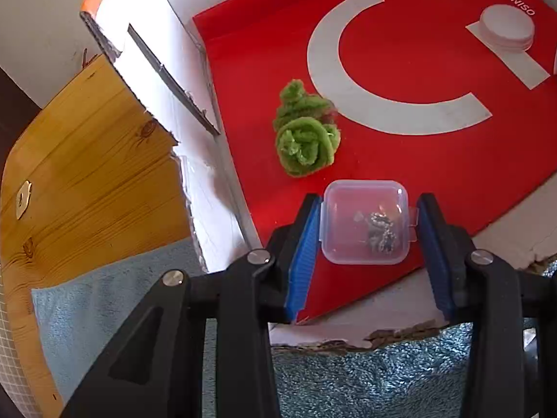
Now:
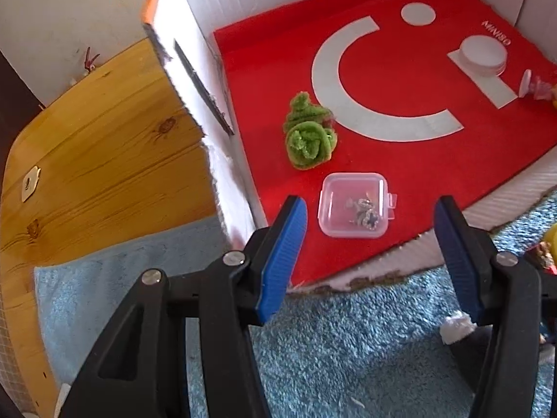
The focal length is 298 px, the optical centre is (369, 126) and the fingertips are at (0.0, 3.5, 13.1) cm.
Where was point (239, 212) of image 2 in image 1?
[222, 233]
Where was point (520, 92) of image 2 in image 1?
[555, 68]
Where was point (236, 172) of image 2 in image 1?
[221, 182]
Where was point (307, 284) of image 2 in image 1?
[311, 322]
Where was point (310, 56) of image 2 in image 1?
[306, 36]
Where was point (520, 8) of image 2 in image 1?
out of view
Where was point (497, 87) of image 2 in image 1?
[527, 64]
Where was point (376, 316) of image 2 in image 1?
[397, 349]
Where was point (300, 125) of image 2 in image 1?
[293, 122]
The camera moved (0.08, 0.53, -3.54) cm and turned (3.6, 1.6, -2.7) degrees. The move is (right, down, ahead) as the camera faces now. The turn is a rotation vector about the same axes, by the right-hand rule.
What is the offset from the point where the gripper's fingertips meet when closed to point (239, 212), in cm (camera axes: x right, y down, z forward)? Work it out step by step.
In image 1: (222, 233)
Lens distortion: too large to triangulate
Depth: about 13.7 cm
Right of the camera: about -6.6 cm
Down from the camera: about 4.4 cm
From the fingertips = (right, down, depth) - fingertips = (-6.6, 4.4, 13.7) - (0.0, 3.5, 13.1) = (-6.6, 0.9, 0.6) cm
Between the fingers? no
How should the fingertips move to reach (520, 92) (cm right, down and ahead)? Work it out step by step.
In image 1: (555, 68)
Lens distortion: too large to triangulate
Depth: about 19.7 cm
Right of the camera: about 11.1 cm
Down from the camera: about -2.5 cm
From the fingertips = (right, down, depth) - fingertips = (11.1, -2.5, 19.7) - (0.0, 3.5, 13.1) = (11.1, -6.0, 6.6) cm
Between the fingers? no
